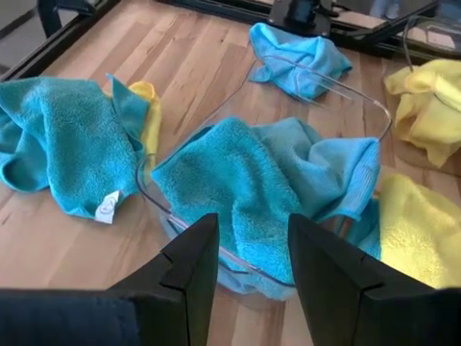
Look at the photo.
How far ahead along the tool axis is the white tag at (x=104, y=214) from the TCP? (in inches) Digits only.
7.5

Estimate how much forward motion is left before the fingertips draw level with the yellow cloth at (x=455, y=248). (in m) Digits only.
0.146

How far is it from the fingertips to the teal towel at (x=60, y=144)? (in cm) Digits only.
30.1

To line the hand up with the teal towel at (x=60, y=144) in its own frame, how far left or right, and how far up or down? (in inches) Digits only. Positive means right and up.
-7.6, -1.1

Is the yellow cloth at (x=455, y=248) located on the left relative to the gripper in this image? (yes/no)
no

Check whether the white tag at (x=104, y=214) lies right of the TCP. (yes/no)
no

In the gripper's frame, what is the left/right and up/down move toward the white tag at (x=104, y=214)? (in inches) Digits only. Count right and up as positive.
-5.5, -3.6

